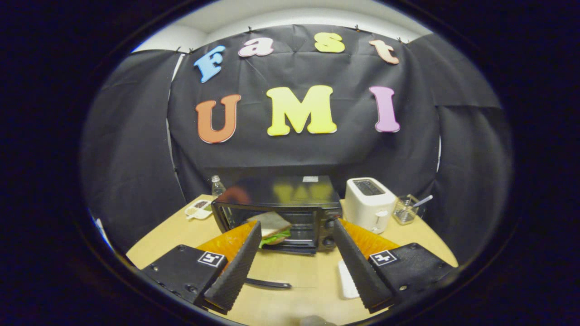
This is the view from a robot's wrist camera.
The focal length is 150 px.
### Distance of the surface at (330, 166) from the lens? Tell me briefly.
Roughly 70.1 centimeters.

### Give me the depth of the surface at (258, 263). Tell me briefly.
32.0 centimeters, roughly.

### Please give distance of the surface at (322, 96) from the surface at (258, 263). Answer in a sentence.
The distance is about 82.4 centimeters.

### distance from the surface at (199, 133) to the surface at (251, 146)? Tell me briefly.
About 35.1 centimeters.

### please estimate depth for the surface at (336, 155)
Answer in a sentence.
The depth is 68.6 centimeters.

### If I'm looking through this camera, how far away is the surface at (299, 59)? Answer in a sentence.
The surface at (299, 59) sits about 59.8 centimeters away.

